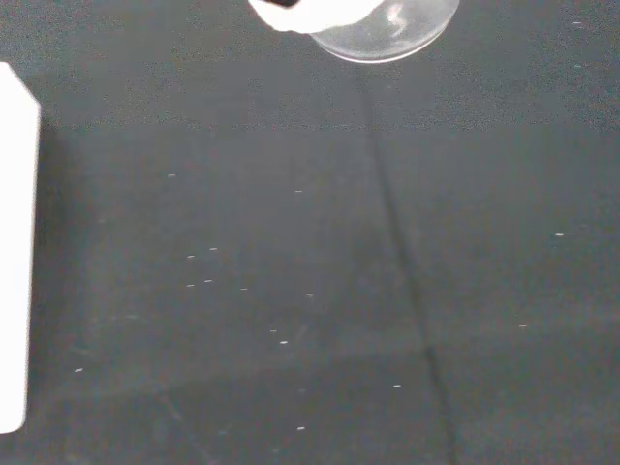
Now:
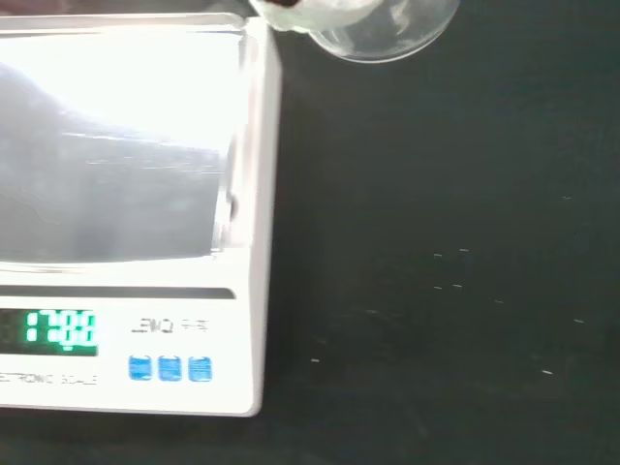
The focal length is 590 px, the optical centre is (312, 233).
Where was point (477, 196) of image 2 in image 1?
[219, 200]
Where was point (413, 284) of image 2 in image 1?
[163, 287]
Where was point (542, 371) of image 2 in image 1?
[279, 342]
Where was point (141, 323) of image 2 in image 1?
out of view
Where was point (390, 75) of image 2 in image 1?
[139, 102]
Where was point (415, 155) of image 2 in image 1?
[163, 171]
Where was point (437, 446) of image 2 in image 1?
[186, 426]
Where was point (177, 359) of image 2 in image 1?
out of view
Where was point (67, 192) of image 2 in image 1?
out of view
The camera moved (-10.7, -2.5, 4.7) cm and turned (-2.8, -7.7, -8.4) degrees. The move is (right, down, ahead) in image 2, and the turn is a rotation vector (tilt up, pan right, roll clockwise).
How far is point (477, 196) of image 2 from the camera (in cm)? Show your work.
In image 1: (219, 200)
Lens distortion: small
Without the rotation = (219, 200) rotated by (2.8, 7.7, 8.4) degrees = (306, 164)
Disparity in x = 306 - 477 = -171 px
Pixels from centre = 306 - 312 = -6 px
Depth = (focal length × move right - pixels from centre × move ahead) / disparity = (590 × (-10.7) - (-6) × 4.7) / (-171) = (-6313 - (-28.2)) / (-171) = -6284.8 / (-171) = 36.8 cm
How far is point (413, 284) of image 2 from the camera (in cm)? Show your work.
In image 1: (163, 287)
Lens distortion: small
Without the rotation = (163, 287) rotated by (2.8, 7.7, 8.4) degrees = (241, 241)
Disparity in x = 241 - 413 = -172 px
Pixels from centre = 241 - 312 = -71 px
Depth = (focal length × move right - pixels from centre × move ahead) / disparity = (590 × (-10.7) - (-71) × 4.7) / (-172) = (-6313 - (-333.7)) / (-172) = -5979.3 / (-172) = 34.8 cm
